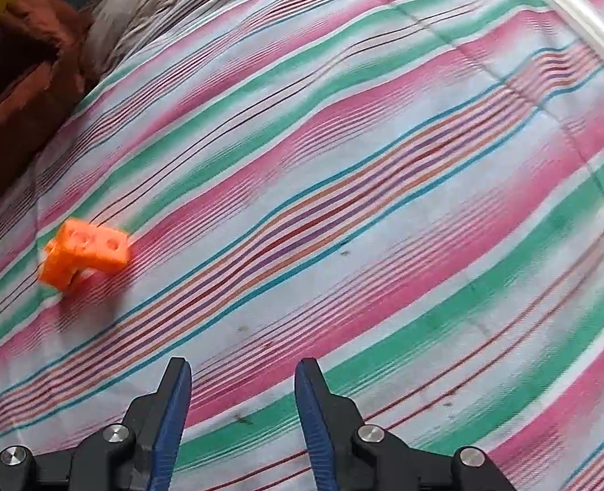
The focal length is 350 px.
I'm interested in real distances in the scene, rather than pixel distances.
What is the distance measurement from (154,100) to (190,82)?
32 mm

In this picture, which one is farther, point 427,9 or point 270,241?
point 427,9

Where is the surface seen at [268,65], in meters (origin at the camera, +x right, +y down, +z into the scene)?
(-0.018, -0.125, 0.217)

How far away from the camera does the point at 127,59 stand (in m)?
0.280

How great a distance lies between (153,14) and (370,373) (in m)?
0.456

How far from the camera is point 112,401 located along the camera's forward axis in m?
0.151

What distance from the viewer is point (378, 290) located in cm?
14.4

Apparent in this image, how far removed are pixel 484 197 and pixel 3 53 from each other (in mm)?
506

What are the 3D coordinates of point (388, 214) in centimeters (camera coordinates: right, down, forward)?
(4.0, -1.4, 15.6)

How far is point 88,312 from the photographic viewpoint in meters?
0.177

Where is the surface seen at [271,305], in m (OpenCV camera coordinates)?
(-0.013, 0.027, 0.153)

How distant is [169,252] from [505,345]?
0.556 feet

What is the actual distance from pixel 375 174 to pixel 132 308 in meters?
0.145

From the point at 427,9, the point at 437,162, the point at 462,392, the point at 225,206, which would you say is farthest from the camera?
the point at 427,9

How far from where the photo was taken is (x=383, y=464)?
0.237ft

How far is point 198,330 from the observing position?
0.514ft

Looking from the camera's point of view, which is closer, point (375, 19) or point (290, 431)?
point (290, 431)

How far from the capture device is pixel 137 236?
0.189 metres

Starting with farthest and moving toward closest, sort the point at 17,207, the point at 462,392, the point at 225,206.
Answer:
the point at 17,207 > the point at 225,206 > the point at 462,392

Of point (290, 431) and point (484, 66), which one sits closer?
point (290, 431)

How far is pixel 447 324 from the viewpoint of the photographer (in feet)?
0.429

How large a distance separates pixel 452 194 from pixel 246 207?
0.102 metres

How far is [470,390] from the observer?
117 mm
